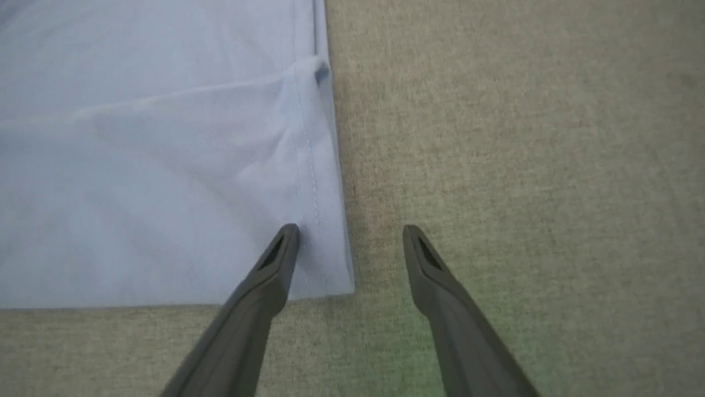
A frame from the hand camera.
- The surface at (x=161, y=187) — depth?
- 11.8 cm
- Give the depth of the surface at (x=370, y=107) relative to the camera.
- 13.1 cm
- the depth at the surface at (x=645, y=224)?
- 10.9 cm
- Depth of the surface at (x=590, y=293) from the viewer?
- 10.4 cm
- depth of the surface at (x=104, y=218)
- 11.5 cm
- Let me know the depth of the surface at (x=513, y=168).
- 11.8 cm
